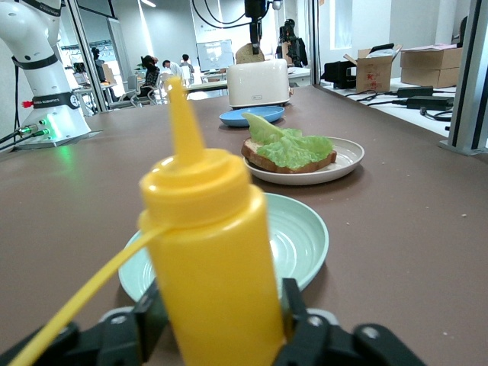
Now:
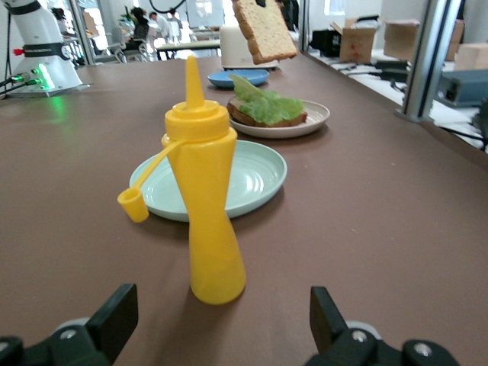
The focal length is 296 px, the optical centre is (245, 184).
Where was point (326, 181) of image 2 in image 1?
[380, 244]
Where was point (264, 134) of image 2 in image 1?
[289, 181]
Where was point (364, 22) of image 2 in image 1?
[379, 51]
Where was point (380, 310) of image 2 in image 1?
out of view
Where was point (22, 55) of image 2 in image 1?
[31, 107]
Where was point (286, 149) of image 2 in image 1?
[318, 198]
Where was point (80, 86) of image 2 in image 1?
[89, 133]
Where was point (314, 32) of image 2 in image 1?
[326, 65]
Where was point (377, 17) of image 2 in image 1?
[392, 46]
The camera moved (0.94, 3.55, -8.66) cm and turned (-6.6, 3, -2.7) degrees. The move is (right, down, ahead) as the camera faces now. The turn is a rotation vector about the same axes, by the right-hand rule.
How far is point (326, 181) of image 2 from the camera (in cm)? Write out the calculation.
Match in image 1: (380, 244)
Lens distortion: small
With the camera's turn undone = (380, 244) rotated by (6.6, -3, 2.7) degrees = (358, 214)
Shift in y = 214 − 181 = 33 px
Pixels from centre = 214 − 184 = 30 px
Depth = (focal length × move down − pixels from centre × move ahead) ÷ shift = (296 × 3.55 − 30 × (-8.66)) ÷ 33 = (1050.8 − (-259.8)) ÷ 33 = 1310.6 ÷ 33 = 39.7 cm
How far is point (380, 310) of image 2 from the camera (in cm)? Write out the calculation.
Match in image 1: out of view, so can't triangulate
Depth by eye ≈ 22.0 cm
